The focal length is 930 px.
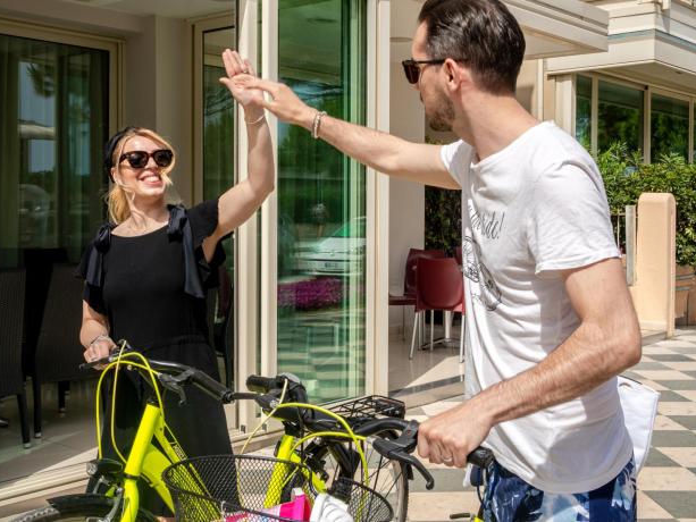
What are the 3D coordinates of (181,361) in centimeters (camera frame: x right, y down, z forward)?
(-55, 33, 304)

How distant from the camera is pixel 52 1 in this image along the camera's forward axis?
816 centimetres

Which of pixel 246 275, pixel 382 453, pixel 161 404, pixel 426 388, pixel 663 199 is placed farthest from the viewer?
pixel 663 199

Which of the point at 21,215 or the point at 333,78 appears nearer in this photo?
the point at 333,78

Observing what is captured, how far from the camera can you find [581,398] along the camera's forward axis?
1.79m

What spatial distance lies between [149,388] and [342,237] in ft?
12.4

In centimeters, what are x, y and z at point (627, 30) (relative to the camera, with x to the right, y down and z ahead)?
(390, -323, 1301)

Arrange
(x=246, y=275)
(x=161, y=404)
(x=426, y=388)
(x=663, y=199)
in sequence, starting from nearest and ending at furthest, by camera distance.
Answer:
(x=161, y=404)
(x=246, y=275)
(x=426, y=388)
(x=663, y=199)

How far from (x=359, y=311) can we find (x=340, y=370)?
0.43 m

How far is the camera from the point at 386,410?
8.99 feet

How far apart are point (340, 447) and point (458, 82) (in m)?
1.06

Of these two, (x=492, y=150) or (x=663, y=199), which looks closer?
(x=492, y=150)

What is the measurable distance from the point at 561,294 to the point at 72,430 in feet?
16.1

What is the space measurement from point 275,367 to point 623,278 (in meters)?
4.31

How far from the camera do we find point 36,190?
8.67 metres

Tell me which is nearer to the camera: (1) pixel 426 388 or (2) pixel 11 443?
(2) pixel 11 443

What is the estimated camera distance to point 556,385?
152cm

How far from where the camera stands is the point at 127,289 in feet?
9.98

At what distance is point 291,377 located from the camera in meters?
2.29

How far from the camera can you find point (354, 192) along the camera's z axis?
6.40 m

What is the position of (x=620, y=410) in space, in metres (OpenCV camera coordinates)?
(0.55, 0.30, 1.87)

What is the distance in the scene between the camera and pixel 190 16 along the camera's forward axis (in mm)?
8802

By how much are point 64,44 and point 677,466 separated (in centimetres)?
647
